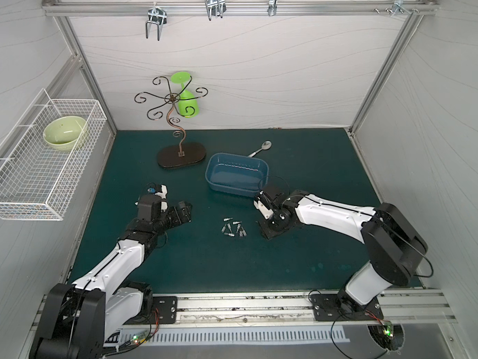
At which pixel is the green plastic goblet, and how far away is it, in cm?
(187, 106), 84.6 cm
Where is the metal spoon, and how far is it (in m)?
(266, 144), 1.161 m
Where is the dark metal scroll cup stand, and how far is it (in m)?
(171, 158), 1.093 m
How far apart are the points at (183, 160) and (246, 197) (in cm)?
32.0
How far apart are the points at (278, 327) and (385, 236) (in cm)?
46.2
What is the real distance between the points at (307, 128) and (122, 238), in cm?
99.1
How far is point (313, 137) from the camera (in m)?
1.23
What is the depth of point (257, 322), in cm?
73.9
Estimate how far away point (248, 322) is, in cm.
73.5
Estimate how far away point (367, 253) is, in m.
0.48
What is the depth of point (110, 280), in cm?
48.0
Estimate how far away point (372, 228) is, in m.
0.47
